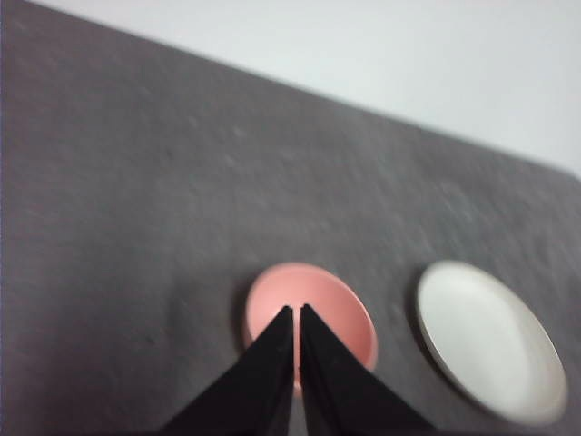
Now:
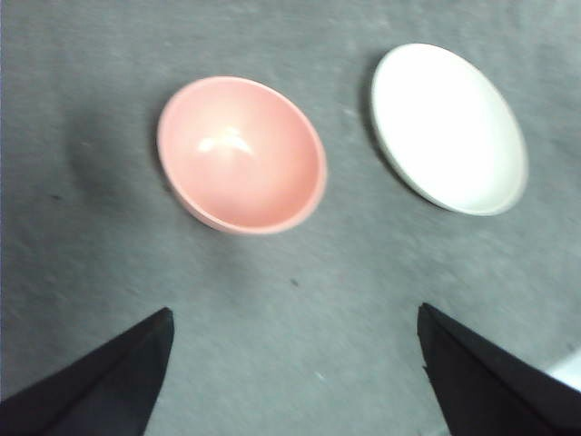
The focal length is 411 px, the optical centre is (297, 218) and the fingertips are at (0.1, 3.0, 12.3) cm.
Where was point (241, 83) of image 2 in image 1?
[315, 271]
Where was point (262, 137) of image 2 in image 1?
[328, 316]
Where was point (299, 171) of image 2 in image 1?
[354, 347]
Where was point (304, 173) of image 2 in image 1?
[358, 349]
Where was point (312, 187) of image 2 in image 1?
[364, 364]
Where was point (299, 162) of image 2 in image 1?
[355, 340]
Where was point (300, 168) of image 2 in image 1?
[355, 345]
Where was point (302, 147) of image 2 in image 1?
[359, 329]
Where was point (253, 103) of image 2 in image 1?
[323, 288]
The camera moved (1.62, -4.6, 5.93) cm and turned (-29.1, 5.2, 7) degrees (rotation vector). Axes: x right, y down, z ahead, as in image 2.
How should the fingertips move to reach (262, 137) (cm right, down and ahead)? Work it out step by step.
Same point in image 1: (328, 316)
Lens distortion: small
Without the rotation = (328, 316) rotated by (29.1, -5.2, -7) degrees = (289, 101)
Shift in y = 101 - 137 = -36 px
Pixels from centre = 101 - 218 = -117 px
Depth = (focal length * move down - pixels from centre * move ahead) / shift = (411 * (-4.6) - (-117) * 5.93) / (-36) = (-1890.6 - (-693.81)) / (-36) = -1196.79 / (-36) = 33.2 cm
Right of the camera = (x - centre x) * depth / focal length = (262 - 297) * 33.2 / 411 = -2.8 cm
Down from the camera = (y - centre y) * depth / focal length = (137 - 218) * 33.2 / 411 = -6.5 cm
From the fingertips = (right, down, depth) - fingertips = (-2.8, -6.5, 33.2) - (0.1, 3.0, 12.3) = (-2.9, -9.5, 20.9) cm
Between the fingers? no
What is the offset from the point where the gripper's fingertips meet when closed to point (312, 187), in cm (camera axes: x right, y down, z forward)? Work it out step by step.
Same point in image 1: (364, 364)
Lens distortion: small
Without the rotation = (364, 364) rotated by (29.1, -5.2, -7) degrees = (327, 142)
Shift in y = 142 - 187 = -45 px
Pixels from centre = 142 - 218 = -76 px
Depth = (focal length * move down - pixels from centre * move ahead) / shift = (411 * (-4.6) - (-76) * 5.93) / (-45) = (-1890.6 - (-450.68)) / (-45) = -1439.92 / (-45) = 32.0 cm
Right of the camera = (x - centre x) * depth / focal length = (312 - 297) * 32.0 / 411 = 1.2 cm
Down from the camera = (y - centre y) * depth / focal length = (187 - 218) * 32.0 / 411 = -2.4 cm
From the fingertips = (right, down, depth) - fingertips = (1.2, -2.4, 32.0) - (0.1, 3.0, 12.3) = (1.1, -5.4, 19.7) cm
Between the fingers? no
